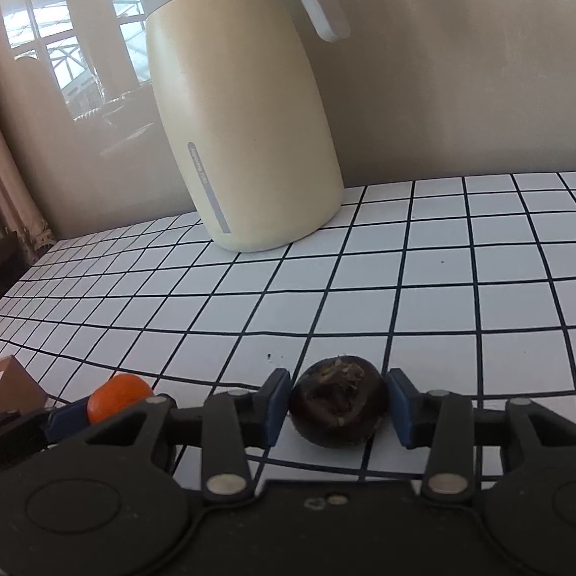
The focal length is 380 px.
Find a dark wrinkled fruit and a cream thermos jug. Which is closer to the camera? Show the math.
Dark wrinkled fruit: at (337, 402), depth ≈ 12.5 cm
Cream thermos jug: at (237, 94), depth ≈ 23.4 cm
Comparison: 12.5 < 23.4
Closer: dark wrinkled fruit
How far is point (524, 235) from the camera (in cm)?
24.3
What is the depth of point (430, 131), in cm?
34.2
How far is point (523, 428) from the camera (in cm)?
7.4
